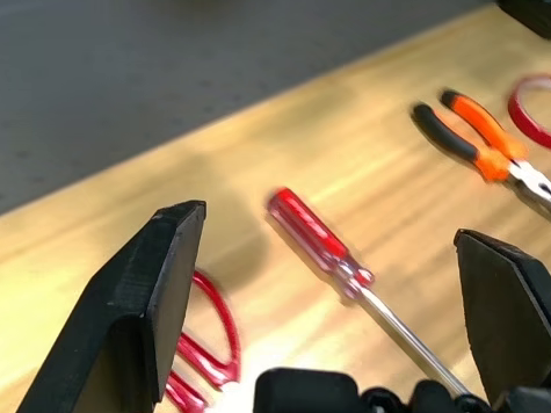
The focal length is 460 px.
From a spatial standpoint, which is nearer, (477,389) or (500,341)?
(500,341)

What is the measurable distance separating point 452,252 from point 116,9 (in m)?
0.251

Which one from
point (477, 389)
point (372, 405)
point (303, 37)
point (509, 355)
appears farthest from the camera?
point (303, 37)

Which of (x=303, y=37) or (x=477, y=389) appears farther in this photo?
(x=303, y=37)

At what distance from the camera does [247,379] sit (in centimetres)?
25.4

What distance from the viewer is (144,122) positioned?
0.304m

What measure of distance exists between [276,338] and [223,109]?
17.2 centimetres

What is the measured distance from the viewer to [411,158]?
351 mm

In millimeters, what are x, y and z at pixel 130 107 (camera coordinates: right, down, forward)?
(-90, -61, 288)

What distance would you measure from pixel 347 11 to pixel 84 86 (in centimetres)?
20.7

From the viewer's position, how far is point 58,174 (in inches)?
11.41

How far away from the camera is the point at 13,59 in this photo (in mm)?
225

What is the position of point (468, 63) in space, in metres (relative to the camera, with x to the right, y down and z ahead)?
(0.183, -0.137, 0.424)

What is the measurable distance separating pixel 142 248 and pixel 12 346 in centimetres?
21.5

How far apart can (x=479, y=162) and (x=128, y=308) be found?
31.9cm

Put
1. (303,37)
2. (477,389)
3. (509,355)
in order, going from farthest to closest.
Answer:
(303,37)
(477,389)
(509,355)

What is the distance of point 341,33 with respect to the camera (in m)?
0.368

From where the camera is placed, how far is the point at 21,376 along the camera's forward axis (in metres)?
0.251

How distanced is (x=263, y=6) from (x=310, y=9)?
0.044 m

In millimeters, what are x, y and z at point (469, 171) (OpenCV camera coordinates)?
(150, -27, 345)

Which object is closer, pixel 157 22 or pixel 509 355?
pixel 509 355

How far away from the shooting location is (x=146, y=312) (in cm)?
8.1

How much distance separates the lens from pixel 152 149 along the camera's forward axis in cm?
32.6
